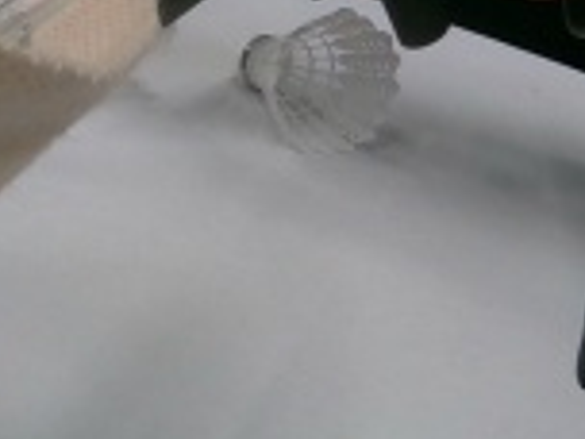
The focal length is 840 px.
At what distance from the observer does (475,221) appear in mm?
362

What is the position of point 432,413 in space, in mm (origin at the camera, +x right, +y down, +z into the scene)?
(37, 53, 245)

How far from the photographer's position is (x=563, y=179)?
0.44 meters

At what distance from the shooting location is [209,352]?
0.763 feet

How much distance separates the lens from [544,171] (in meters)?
0.44

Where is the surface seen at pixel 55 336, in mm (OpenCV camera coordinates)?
(-62, 31, 215)

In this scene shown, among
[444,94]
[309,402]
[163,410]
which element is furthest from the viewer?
[444,94]

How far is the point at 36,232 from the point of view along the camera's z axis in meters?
0.25

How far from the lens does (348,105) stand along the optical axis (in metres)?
0.39

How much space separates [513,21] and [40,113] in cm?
62.0

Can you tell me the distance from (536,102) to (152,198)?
1.033 ft

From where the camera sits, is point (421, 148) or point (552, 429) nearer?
point (552, 429)

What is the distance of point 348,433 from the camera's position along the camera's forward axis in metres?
0.23

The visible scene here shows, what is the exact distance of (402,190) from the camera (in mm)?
366

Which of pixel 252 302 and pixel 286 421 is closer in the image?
pixel 286 421

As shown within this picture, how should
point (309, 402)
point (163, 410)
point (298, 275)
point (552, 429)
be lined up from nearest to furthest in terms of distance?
point (163, 410), point (309, 402), point (552, 429), point (298, 275)

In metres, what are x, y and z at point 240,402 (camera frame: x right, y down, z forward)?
(-0.014, 0.047, 0.220)

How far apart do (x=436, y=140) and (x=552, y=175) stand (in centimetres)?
5.6

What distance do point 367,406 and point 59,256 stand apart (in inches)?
3.81

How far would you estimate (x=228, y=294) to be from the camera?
0.847 feet

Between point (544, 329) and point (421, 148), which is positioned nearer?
point (544, 329)

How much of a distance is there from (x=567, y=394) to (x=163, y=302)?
0.13m

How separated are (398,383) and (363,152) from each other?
157 millimetres
